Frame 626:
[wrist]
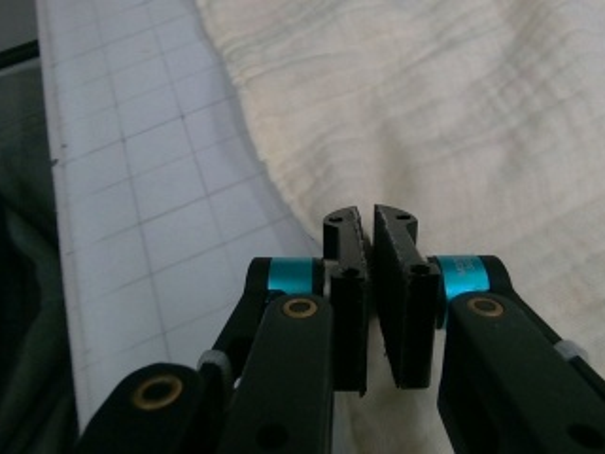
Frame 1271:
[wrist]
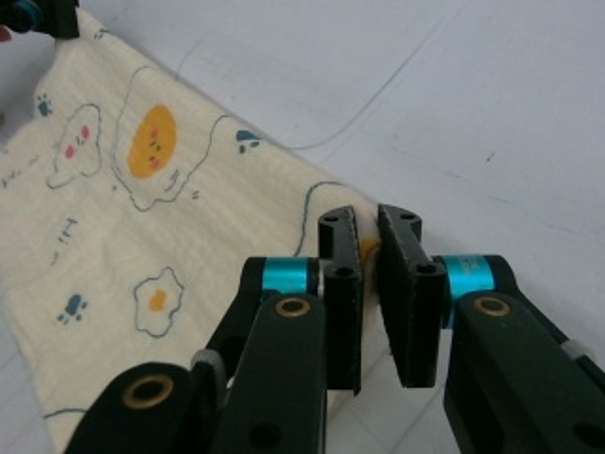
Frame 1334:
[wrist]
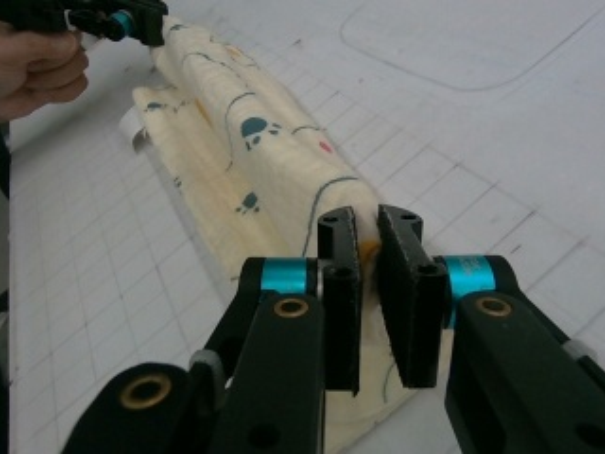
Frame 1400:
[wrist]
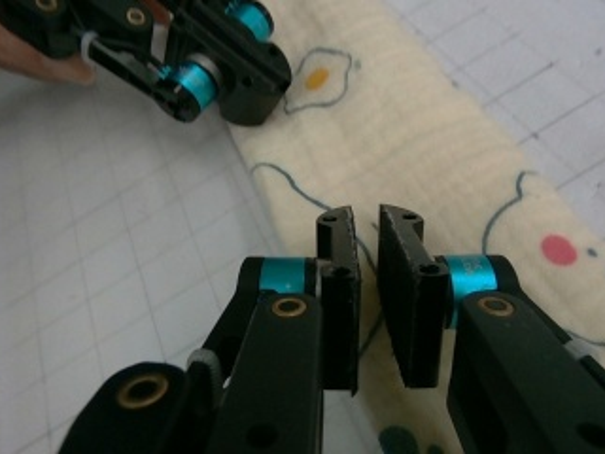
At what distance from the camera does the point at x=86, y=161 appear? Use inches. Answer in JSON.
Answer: {"answer_in": 7.7}
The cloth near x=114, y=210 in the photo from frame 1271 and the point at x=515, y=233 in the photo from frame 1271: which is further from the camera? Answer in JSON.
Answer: {"answer": "cloth near x=114, y=210 in the photo from frame 1271"}
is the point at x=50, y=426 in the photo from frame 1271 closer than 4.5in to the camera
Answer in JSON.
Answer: {"answer": false}
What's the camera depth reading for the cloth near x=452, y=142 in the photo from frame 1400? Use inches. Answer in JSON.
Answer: {"answer_in": 4.2}
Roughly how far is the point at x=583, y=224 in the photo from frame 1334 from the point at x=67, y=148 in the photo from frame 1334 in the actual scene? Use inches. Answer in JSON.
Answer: {"answer_in": 15.2}
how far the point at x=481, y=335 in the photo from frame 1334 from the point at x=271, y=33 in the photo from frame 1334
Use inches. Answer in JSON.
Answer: {"answer_in": 12.5}
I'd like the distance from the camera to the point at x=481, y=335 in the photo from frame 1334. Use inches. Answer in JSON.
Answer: {"answer_in": 2.3}
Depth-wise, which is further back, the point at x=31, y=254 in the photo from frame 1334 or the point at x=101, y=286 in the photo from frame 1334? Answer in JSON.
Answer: {"answer": "point at x=31, y=254 in the photo from frame 1334"}
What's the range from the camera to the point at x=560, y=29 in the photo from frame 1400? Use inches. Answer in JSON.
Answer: {"answer_in": 5.6}
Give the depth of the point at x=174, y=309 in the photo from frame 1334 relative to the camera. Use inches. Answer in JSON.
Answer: {"answer_in": 7.9}
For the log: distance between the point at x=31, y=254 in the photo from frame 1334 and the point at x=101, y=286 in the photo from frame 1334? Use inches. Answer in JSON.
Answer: {"answer_in": 3.7}
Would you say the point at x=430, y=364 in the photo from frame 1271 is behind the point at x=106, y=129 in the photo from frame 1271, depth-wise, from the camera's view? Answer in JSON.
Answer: {"answer": false}
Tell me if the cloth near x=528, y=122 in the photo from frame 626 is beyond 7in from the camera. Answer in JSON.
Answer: {"answer": false}
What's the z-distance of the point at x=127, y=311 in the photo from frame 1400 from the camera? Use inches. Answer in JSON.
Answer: {"answer_in": 6.0}
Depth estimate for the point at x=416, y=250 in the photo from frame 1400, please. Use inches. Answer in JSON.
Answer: {"answer_in": 3.0}
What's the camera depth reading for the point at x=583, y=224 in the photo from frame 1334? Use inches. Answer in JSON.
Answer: {"answer_in": 5.4}
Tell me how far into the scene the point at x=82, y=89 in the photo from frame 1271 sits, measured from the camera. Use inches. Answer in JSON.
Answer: {"answer_in": 10.7}
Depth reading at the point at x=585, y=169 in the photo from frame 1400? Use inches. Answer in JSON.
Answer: {"answer_in": 4.7}
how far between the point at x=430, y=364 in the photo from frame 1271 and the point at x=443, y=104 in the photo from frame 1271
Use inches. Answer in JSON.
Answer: {"answer_in": 4.5}
